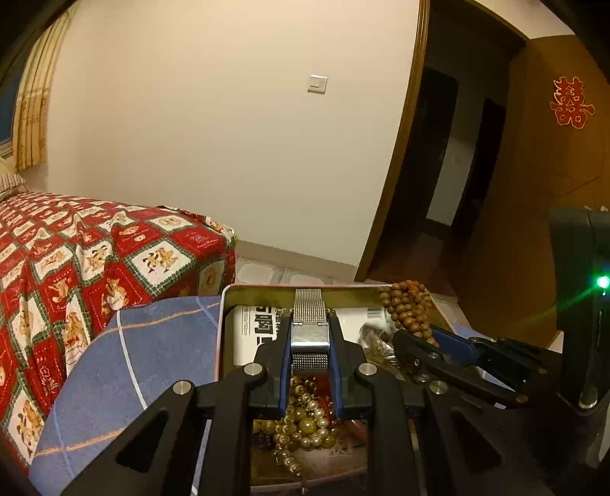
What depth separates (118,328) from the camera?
0.150 m

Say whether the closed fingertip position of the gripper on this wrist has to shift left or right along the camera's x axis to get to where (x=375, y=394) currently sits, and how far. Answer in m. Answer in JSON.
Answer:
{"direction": "right", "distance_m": 0.021}

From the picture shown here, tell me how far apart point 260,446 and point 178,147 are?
144.2 cm

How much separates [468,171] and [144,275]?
10.903 ft

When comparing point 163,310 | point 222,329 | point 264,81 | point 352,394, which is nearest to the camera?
point 352,394

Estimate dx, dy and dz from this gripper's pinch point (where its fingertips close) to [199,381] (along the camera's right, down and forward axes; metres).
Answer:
(-0.083, 0.056, 0.020)

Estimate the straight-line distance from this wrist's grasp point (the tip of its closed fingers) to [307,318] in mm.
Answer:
21

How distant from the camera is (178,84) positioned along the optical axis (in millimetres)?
898

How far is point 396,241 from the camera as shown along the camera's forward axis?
2129 mm

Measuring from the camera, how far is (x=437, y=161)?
2375 mm

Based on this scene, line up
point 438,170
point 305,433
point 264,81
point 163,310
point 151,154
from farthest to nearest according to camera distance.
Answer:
point 438,170, point 151,154, point 264,81, point 163,310, point 305,433

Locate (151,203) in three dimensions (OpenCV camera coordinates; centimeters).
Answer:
(-103.5, -39.3, 127.7)

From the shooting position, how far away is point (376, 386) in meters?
0.067

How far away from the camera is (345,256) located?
1364 millimetres

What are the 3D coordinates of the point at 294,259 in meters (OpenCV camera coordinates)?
(-0.077, -0.023, 1.402)

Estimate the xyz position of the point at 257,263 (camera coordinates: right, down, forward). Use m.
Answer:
(-0.302, 0.005, 1.409)

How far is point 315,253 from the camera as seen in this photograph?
4.499 feet

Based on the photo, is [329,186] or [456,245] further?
[456,245]

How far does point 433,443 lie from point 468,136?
330.8cm

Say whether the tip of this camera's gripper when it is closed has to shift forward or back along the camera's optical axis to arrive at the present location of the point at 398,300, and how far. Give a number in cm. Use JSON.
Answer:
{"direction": "forward", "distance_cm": 4.0}

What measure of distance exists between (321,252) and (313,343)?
4.181 feet

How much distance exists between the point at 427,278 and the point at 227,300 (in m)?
1.774

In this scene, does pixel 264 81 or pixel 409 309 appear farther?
pixel 264 81

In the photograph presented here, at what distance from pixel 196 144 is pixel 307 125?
62.3 cm

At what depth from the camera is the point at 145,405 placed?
0.379ft

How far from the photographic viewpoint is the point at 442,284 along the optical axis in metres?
1.596

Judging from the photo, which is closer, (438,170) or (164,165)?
(164,165)
